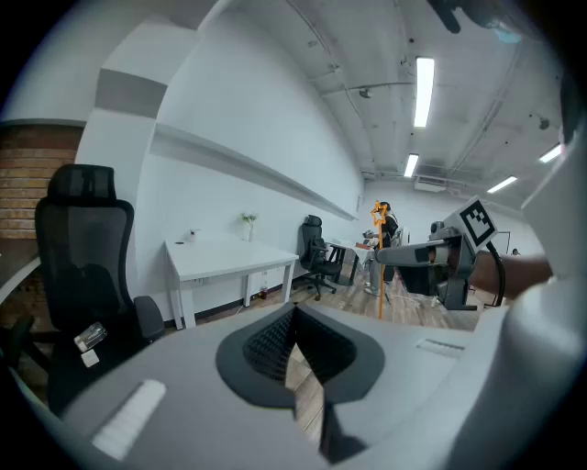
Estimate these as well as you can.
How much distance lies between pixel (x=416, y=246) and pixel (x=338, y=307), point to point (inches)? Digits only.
72.2
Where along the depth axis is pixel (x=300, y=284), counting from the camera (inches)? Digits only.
86.1
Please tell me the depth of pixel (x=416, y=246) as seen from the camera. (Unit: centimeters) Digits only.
15.7
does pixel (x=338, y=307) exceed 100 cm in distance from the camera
yes
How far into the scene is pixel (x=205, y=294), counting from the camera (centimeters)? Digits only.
106.7
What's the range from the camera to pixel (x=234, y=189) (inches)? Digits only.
45.2
